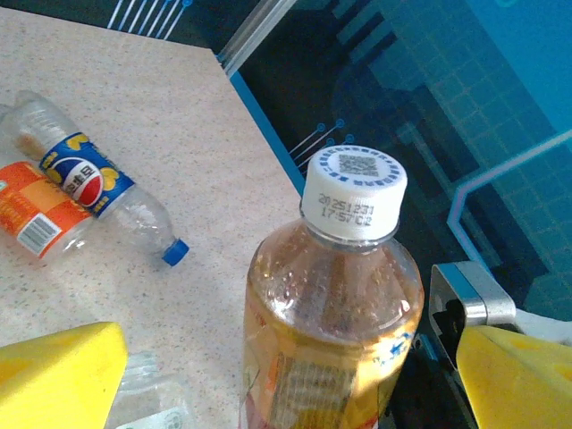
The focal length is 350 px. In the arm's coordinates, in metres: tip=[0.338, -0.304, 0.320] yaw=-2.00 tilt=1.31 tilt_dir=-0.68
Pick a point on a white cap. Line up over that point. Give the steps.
White cap: pixel (355, 191)
Going straight down, the gripper lands: below the image
Gap right in the image: about 0.003 m
Gap up in the image: about 0.041 m
Image right, in the arm's axes = (cos(yaw), sin(yaw)) = (cos(-2.00), sin(-2.00)) = (-0.416, -0.909)
Image up, in the arm's axes = (-sin(yaw), cos(yaw)) = (0.909, -0.416)
Move = gap right * image right + gap up * image up = 0.003 * (-0.416, -0.909) + 0.041 * (0.909, -0.416) = (0.036, -0.020) m
Target = tip + move = (0.338, -0.304) + (0.036, -0.020) = (0.374, -0.324) m
Distance to move = sqrt(0.036^2 + (-0.020)^2) = 0.041 m
Lined up to begin with (within 0.02 m)? 0.041 >= 0.02, so no
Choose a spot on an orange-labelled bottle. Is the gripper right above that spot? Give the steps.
Orange-labelled bottle: pixel (31, 219)
Going straight down, the gripper lands: below the image
Gap right in the image: about -0.077 m
Gap up in the image: about 0.157 m
Image right, in the arm's axes = (cos(yaw), sin(yaw)) = (cos(-2.00), sin(-2.00)) = (-0.416, -0.909)
Image up, in the arm's axes = (-sin(yaw), cos(yaw)) = (0.909, -0.416)
Move = gap right * image right + gap up * image up = -0.077 * (-0.416, -0.909) + 0.157 * (0.909, -0.416) = (0.175, 0.005) m
Target = tip + move = (0.338, -0.304) + (0.175, 0.005) = (0.513, -0.299) m
Distance to move = sqrt(0.175^2 + 0.005^2) = 0.175 m
Lined up (within 0.02 m)? 0.175 >= 0.02, so no
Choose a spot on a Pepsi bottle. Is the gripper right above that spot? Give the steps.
Pepsi bottle: pixel (90, 183)
Going straight down, the gripper lands: below the image
Gap right in the image: about -0.051 m
Gap up in the image: about 0.221 m
Image right, in the arm's axes = (cos(yaw), sin(yaw)) = (cos(-2.00), sin(-2.00)) = (-0.416, -0.909)
Image up, in the arm's axes = (-sin(yaw), cos(yaw)) = (0.909, -0.416)
Move = gap right * image right + gap up * image up = -0.051 * (-0.416, -0.909) + 0.221 * (0.909, -0.416) = (0.222, -0.046) m
Target = tip + move = (0.338, -0.304) + (0.222, -0.046) = (0.560, -0.350) m
Distance to move = sqrt(0.222^2 + (-0.046)^2) = 0.227 m
Lined up (within 0.02 m)? 0.227 >= 0.02, so no
